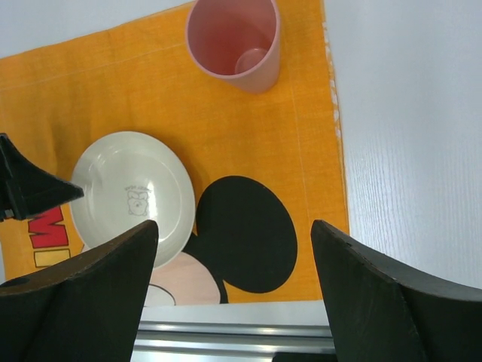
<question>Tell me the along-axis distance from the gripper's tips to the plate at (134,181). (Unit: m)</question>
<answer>0.199 metres</answer>
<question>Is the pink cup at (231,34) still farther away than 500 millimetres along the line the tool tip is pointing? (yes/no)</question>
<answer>no</answer>
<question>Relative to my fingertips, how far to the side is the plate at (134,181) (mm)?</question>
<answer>left: 151 millimetres</answer>
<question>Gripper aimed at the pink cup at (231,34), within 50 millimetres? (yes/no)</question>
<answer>yes</answer>
